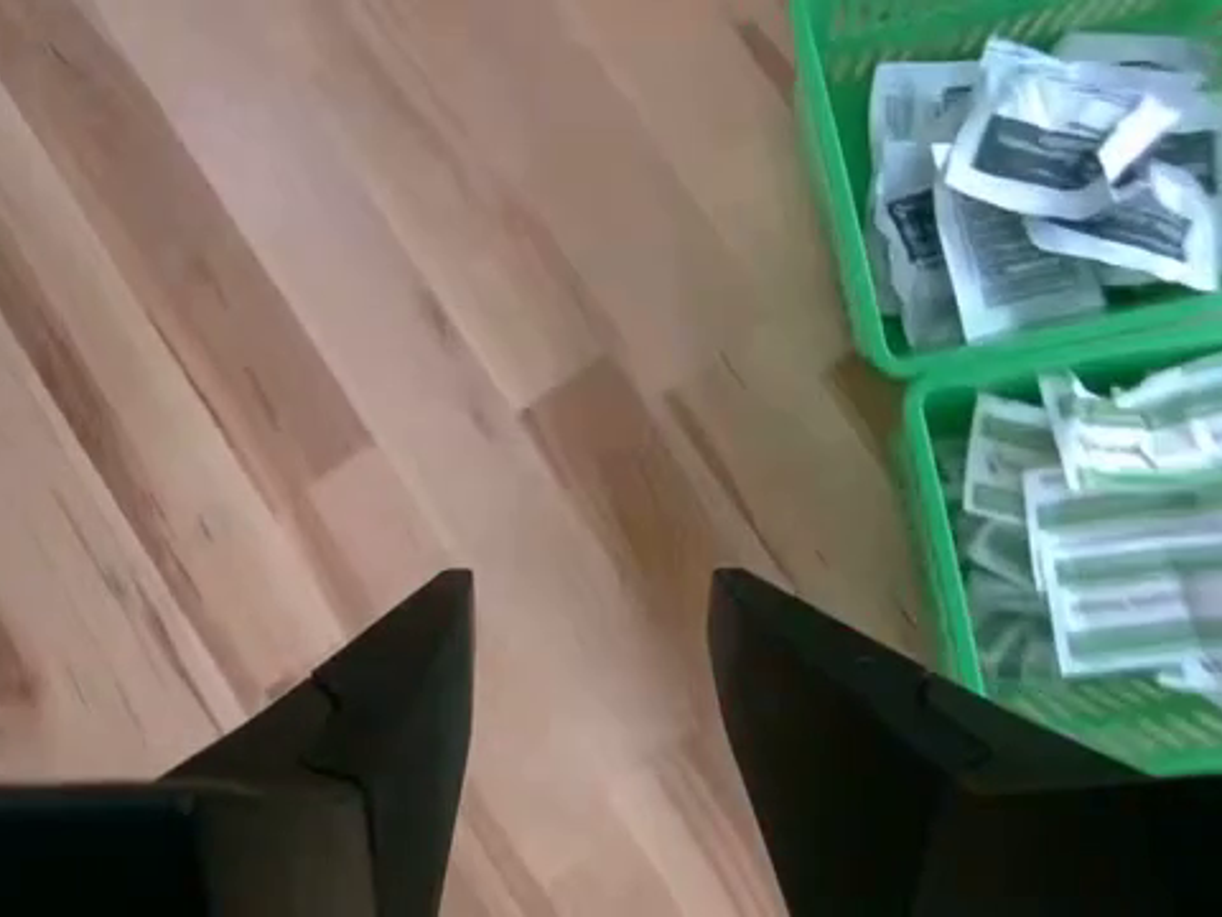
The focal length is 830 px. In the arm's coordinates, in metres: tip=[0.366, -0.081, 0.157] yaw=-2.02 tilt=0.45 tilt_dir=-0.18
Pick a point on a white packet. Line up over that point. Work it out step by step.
White packet: at (1151, 238)
Where the gripper would land: (620, 550)
Error right in the image ≈ 0.148 m
Error up in the image ≈ 0.088 m
Image right, in the arm's axes = (cos(yaw), sin(yaw)) = (cos(-2.02), sin(-2.02)) = (-0.434, -0.901)
Image up, in the arm's axes = (-sin(yaw), cos(yaw)) = (0.901, -0.434)
Move = error right * image right + error up * image up = 0.148 * (-0.434, -0.901) + 0.088 * (0.901, -0.434) = (0.015, -0.172) m
New position = tip + move = (0.366, -0.081) + (0.015, -0.172) = (0.381, -0.253) m
Length of the move = sqrt(0.015^2 + (-0.172)^2) = 0.173 m
Lined up to begin with (within 0.02 m)? 0.173 >= 0.02, so no
